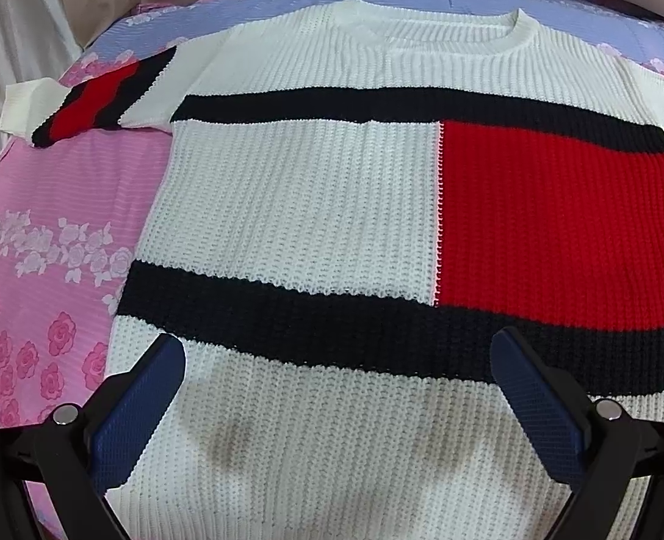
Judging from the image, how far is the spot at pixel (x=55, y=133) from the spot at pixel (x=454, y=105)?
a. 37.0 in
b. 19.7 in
b. 19.7 in
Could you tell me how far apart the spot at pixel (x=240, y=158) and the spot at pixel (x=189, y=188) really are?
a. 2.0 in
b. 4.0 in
a. 2.0 in
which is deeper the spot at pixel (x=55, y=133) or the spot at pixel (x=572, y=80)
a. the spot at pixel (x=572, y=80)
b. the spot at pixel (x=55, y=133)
b. the spot at pixel (x=55, y=133)
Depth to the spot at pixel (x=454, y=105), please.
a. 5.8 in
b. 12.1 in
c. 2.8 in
b. 12.1 in
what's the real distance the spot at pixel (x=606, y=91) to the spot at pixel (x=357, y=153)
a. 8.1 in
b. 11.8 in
b. 11.8 in
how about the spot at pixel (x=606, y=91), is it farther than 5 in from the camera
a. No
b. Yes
b. Yes
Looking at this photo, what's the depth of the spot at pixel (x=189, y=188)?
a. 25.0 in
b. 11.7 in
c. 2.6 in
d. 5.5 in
b. 11.7 in
